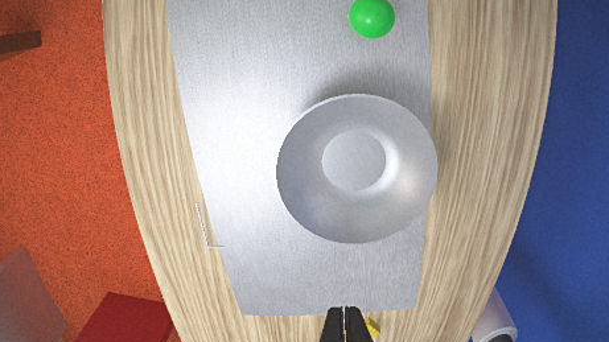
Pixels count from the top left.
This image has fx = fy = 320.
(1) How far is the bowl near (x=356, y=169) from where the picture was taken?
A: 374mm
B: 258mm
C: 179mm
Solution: A: 374mm
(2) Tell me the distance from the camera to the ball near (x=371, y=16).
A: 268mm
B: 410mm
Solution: A: 268mm
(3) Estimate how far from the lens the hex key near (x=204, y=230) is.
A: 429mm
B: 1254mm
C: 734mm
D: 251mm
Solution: A: 429mm
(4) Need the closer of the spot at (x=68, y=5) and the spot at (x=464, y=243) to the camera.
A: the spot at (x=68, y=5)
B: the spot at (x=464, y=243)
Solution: B: the spot at (x=464, y=243)
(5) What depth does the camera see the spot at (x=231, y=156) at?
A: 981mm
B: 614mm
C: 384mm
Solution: C: 384mm
